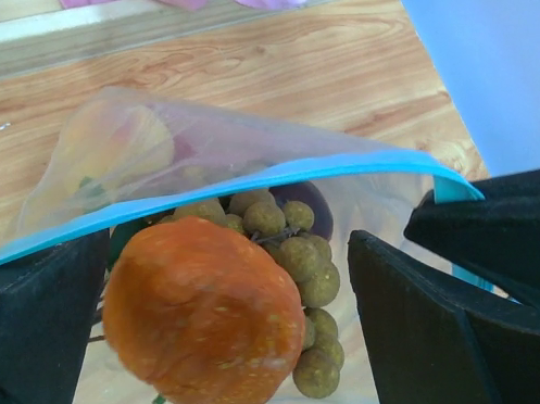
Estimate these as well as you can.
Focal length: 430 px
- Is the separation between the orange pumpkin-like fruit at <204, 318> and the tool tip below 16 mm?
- Nope.
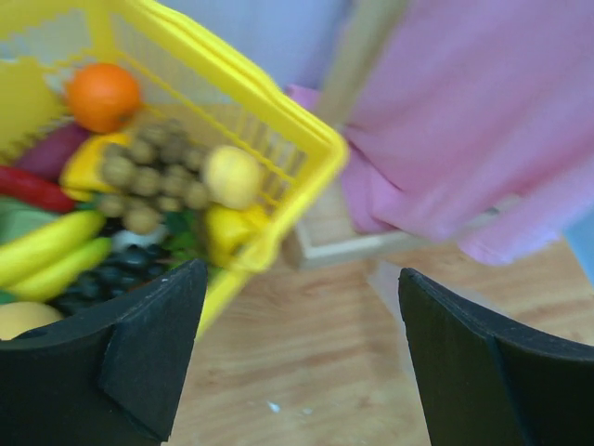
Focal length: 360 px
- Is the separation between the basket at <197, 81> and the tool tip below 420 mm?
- Yep.
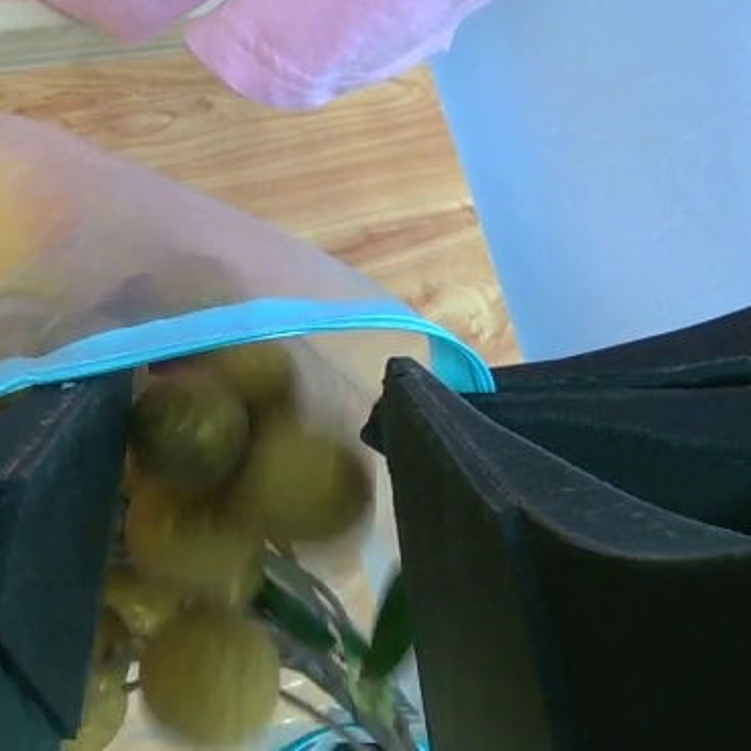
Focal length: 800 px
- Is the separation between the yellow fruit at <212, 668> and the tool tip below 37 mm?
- Nope.
